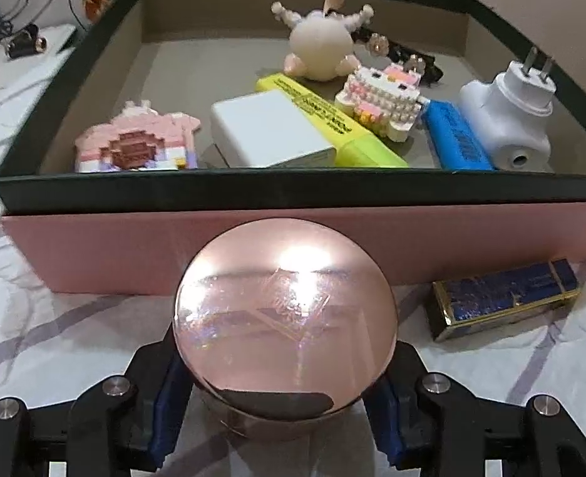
1. Which object, point (332, 11) or point (8, 208), has more distance to the camera?
point (332, 11)
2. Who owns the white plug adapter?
can't tell from a photo
3. How far is the white charger block seen at (272, 135) from where the picture was taken (inches)? Leave out the unit.
6.3
4. Which is the more faraway one, the spot seen at (114, 252) or the rose-gold round case seen at (285, 323)?
spot seen at (114, 252)
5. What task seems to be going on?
gripping a shiny round object
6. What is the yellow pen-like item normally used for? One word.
highlighting
7. Give me the range from the camera to the spot seen at (30, 332). Give it in inches. Leave out the unit.
4.7
